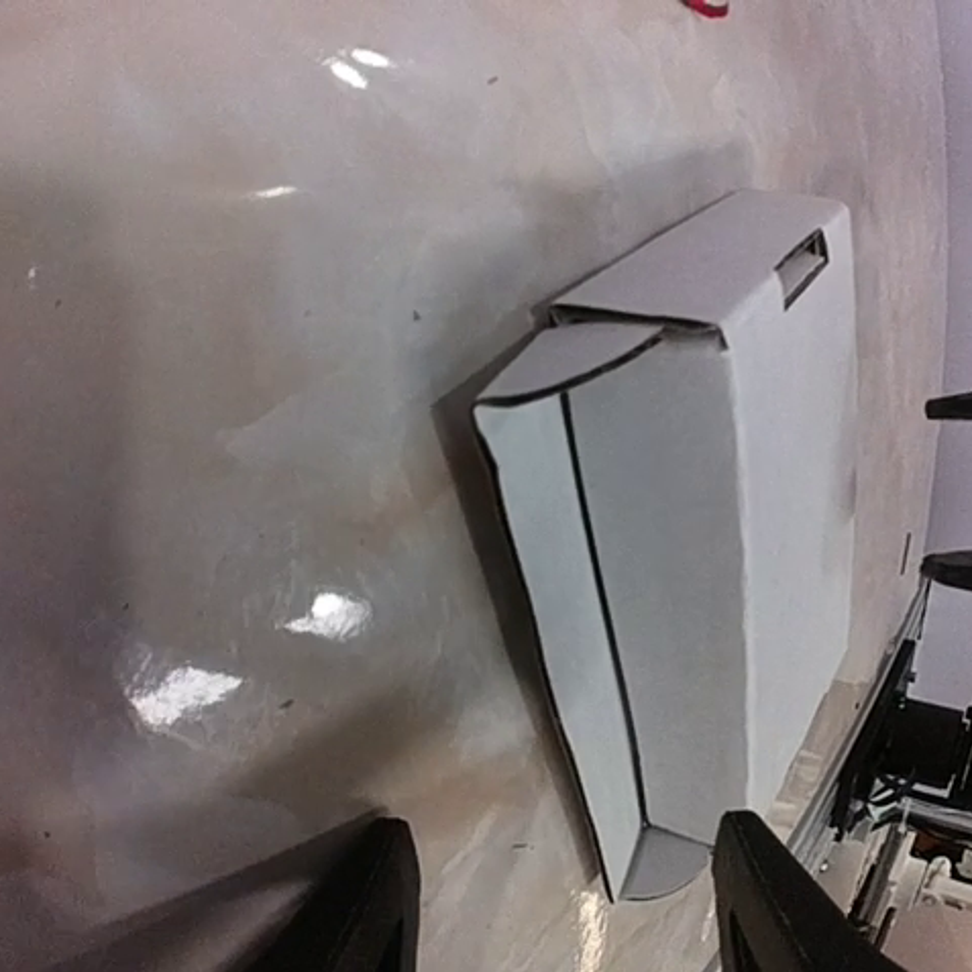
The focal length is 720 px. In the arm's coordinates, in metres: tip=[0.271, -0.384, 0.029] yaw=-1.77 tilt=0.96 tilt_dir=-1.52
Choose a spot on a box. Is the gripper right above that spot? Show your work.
Box: at (667, 437)
Going straight down, the gripper lands at: (457, 796)
Error right in the picture ≈ 0.025 m
Error up in the picture ≈ 0.055 m
Picture right, in the arm's axes = (cos(yaw), sin(yaw)) = (cos(-1.77), sin(-1.77)) = (-0.198, -0.980)
Picture up, in the arm's axes = (-sin(yaw), cos(yaw)) = (0.980, -0.198)
Move = error right × picture right + error up × picture up = 0.025 × (-0.198, -0.980) + 0.055 × (0.980, -0.198) = (0.049, -0.035) m
Target = tip + move = (0.271, -0.384) + (0.049, -0.035) = (0.320, -0.419) m
Distance to move = √(0.049² + (-0.035)²) = 0.060 m
Lined up (within 0.02 m)? 0.060 ≥ 0.02, so no
